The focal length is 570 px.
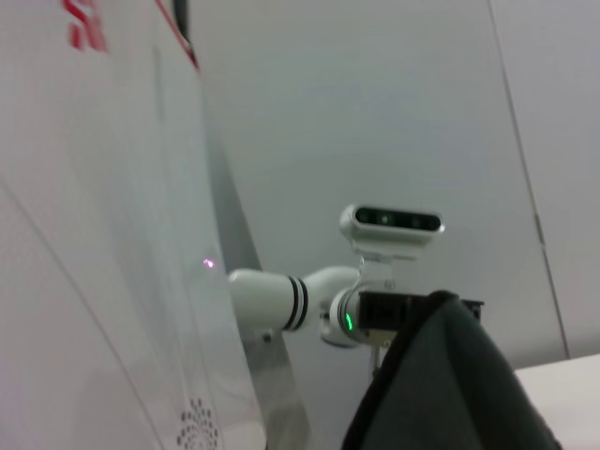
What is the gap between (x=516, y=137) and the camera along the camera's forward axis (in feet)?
2.487

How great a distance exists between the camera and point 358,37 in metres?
0.759

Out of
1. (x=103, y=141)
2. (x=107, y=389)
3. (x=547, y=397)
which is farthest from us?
(x=547, y=397)

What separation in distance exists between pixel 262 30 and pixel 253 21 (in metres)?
0.018

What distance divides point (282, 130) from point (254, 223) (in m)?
0.142

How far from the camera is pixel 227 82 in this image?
31.33 inches

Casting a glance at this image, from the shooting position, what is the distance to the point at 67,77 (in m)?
0.200

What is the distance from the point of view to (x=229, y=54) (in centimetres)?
78.7

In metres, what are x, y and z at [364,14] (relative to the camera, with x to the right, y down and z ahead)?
(0.076, -0.279, 0.751)

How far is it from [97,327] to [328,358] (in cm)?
69.6

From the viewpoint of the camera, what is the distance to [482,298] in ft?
2.677

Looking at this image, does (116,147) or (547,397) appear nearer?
(116,147)

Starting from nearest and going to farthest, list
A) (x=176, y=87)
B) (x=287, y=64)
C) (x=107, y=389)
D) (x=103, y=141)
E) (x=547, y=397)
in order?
(x=107, y=389), (x=103, y=141), (x=176, y=87), (x=547, y=397), (x=287, y=64)

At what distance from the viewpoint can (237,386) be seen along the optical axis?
0.296 metres

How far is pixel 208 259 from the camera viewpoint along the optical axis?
0.970 feet

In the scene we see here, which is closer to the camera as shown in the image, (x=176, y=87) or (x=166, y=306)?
(x=166, y=306)

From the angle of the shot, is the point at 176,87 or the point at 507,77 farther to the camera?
the point at 507,77

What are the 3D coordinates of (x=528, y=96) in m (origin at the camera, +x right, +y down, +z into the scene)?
(0.288, -0.170, 0.745)

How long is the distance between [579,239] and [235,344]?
2.040 feet

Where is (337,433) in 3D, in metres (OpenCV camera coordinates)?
(0.048, 0.316, 0.872)

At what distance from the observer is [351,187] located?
0.805m

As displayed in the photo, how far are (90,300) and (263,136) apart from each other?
2.098ft

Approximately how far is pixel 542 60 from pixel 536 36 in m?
0.031
